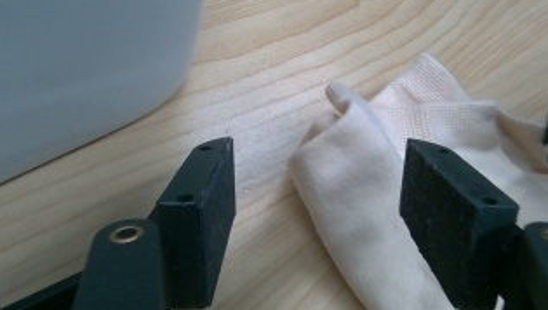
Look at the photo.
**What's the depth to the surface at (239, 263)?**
12.3cm

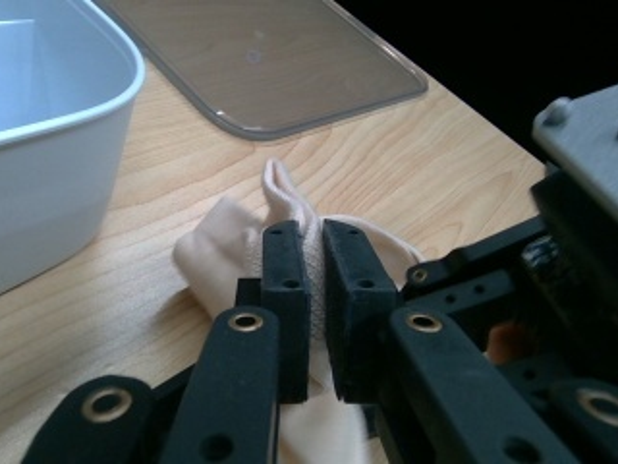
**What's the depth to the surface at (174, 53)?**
28.8cm

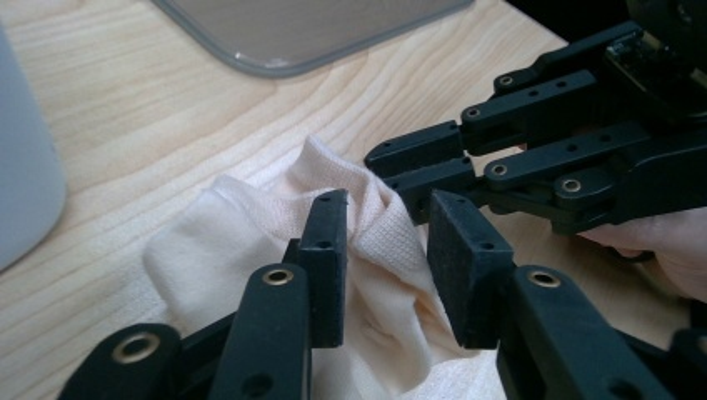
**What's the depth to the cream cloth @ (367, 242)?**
9.8cm

